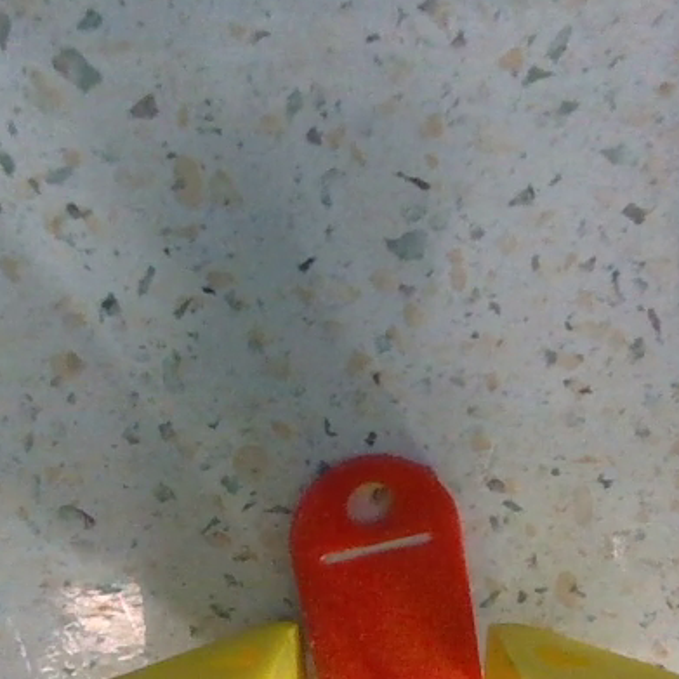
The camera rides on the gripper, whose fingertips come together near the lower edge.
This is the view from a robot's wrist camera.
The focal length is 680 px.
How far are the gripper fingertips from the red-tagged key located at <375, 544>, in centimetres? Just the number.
2.0
